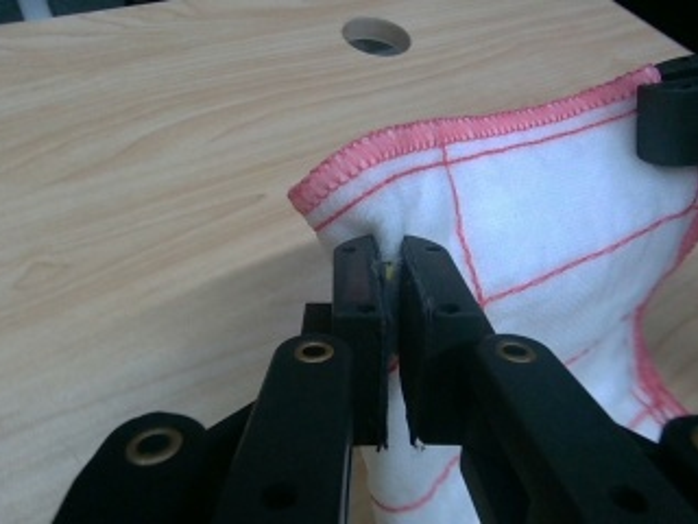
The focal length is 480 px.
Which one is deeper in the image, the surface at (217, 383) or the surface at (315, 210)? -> the surface at (217, 383)
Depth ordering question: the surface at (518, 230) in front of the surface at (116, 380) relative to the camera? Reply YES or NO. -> YES
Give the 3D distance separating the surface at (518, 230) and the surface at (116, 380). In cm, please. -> 14.8 cm
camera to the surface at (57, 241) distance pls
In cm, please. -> 20.3 cm
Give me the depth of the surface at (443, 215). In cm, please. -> 11.0 cm
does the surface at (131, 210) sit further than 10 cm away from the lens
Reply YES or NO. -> YES
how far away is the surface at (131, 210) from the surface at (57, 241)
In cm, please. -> 3.3 cm
